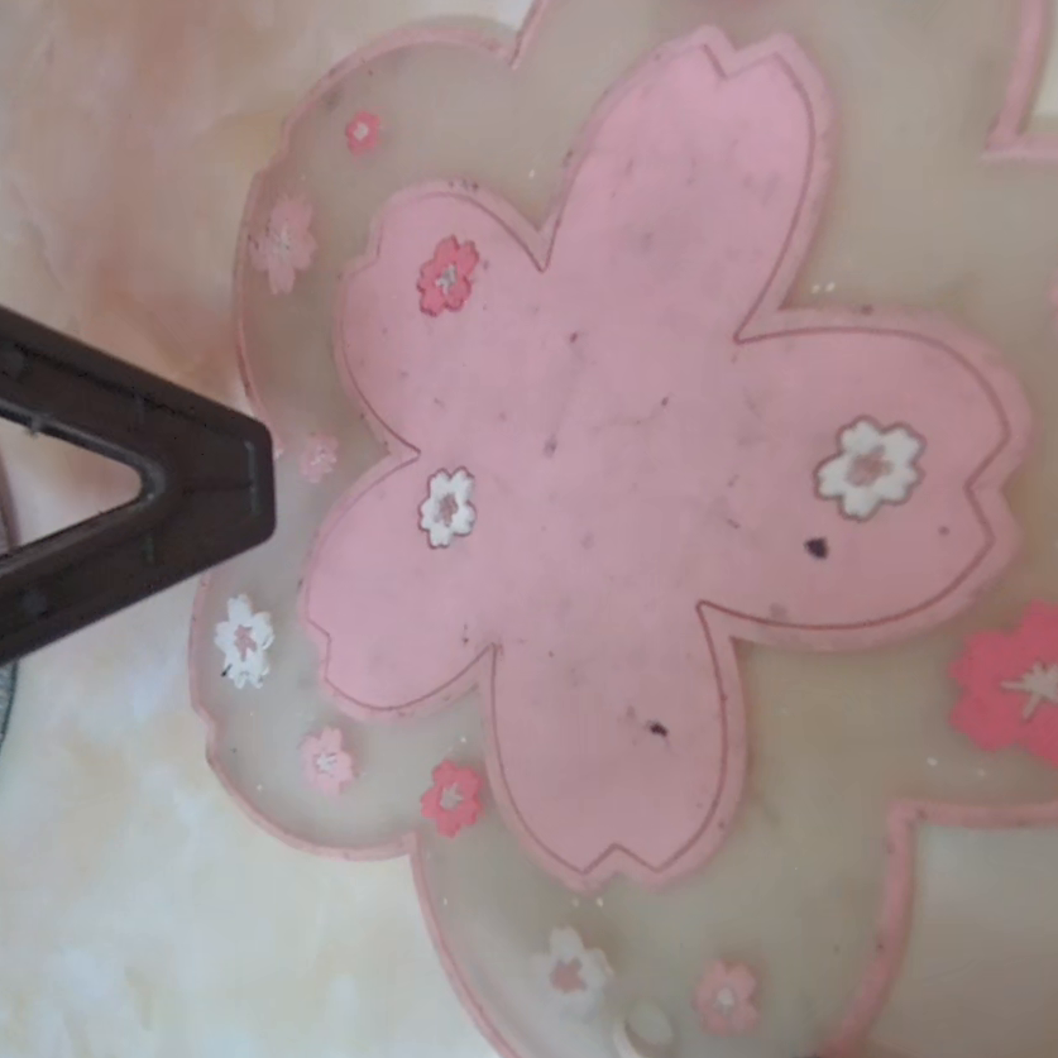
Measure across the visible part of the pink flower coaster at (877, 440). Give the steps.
True span ≈ 13.1 cm
Edges: (421, 33), (1021, 826)
Span in pixels = √((1021 - 421)² + (826 - 33)²) = 994 px
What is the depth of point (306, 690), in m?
0.138
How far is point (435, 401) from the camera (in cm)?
12.7
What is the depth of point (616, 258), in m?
0.113
